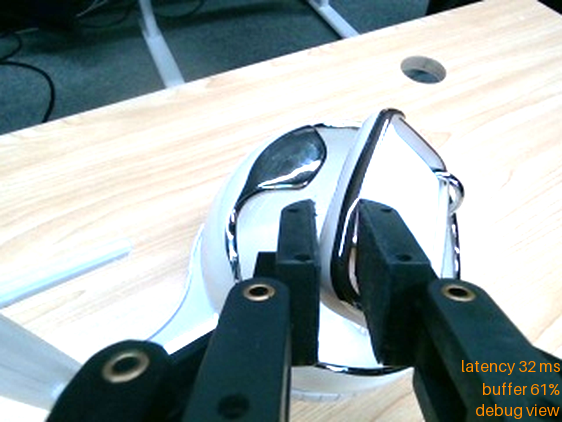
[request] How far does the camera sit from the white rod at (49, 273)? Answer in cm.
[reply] 12.7 cm from the camera.
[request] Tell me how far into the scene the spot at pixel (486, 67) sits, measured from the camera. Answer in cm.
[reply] Roughly 40.9 cm from the viewpoint.
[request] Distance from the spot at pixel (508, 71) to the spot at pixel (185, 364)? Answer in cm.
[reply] That's roughly 46.9 cm.
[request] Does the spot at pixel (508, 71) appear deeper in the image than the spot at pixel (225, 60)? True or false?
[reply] false
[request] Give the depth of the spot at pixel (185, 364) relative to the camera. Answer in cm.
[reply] Its depth is about 6.6 cm.
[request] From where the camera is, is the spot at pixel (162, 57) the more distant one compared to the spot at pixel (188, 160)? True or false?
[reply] true
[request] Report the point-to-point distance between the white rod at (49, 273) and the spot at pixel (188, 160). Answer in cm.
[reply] It comes to 20.5 cm.
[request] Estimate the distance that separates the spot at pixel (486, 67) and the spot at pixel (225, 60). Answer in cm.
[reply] They're about 118.8 cm apart.
